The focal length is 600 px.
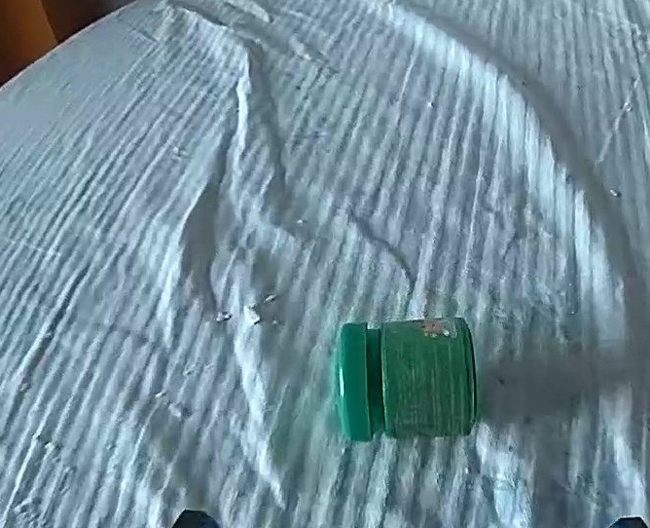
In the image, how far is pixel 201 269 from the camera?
10.70 inches

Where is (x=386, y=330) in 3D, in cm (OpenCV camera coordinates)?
(2.0, 2.2, 19.4)

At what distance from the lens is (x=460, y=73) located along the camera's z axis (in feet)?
1.153

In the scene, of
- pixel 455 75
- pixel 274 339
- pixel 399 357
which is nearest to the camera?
pixel 399 357

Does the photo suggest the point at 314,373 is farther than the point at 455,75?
No

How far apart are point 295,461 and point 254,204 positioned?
0.447 feet

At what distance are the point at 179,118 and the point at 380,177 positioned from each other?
0.464 ft

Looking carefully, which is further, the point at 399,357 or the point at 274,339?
the point at 274,339

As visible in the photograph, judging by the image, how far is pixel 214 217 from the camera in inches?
11.54

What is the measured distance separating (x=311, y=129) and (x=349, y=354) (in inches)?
6.99

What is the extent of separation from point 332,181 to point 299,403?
0.122 metres

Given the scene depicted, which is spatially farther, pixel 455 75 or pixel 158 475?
pixel 455 75

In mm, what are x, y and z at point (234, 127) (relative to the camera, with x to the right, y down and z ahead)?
(-54, -80, 341)

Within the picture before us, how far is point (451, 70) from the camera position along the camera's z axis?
35.5 centimetres

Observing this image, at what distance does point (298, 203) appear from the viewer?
0.292 meters

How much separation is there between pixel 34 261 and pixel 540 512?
272 millimetres

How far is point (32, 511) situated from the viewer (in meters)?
0.206

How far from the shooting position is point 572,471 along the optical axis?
0.188 meters

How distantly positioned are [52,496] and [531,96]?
32.1cm

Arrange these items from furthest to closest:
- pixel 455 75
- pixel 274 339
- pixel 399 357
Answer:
pixel 455 75
pixel 274 339
pixel 399 357

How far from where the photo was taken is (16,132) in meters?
0.388

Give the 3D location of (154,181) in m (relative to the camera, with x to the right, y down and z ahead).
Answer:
(-0.094, -0.047, 0.320)

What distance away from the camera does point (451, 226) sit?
27.0 centimetres
